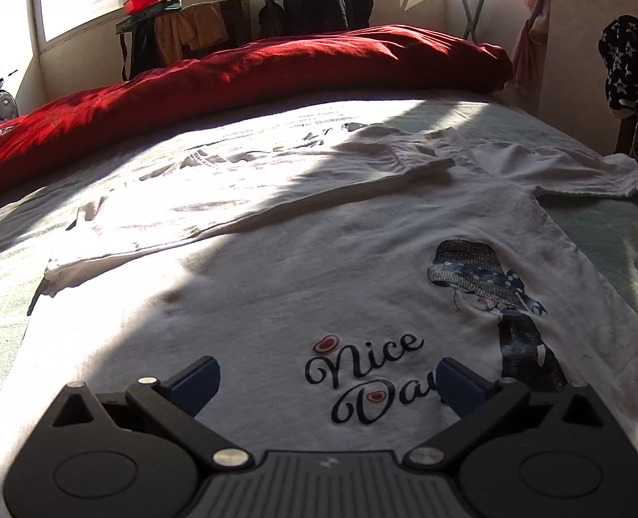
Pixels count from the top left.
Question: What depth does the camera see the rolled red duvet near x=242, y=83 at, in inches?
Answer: About 22.7 in from the camera.

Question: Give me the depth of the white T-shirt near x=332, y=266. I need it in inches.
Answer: 8.6 in from the camera.

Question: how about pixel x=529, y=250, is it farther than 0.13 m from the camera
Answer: Yes

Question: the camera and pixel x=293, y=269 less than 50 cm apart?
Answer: Yes

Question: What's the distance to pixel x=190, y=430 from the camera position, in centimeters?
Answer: Pixel x=190, y=430 sits about 6.7 cm away.

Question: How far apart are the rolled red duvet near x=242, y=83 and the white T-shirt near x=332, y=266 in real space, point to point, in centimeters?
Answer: Estimated: 52.6 cm.

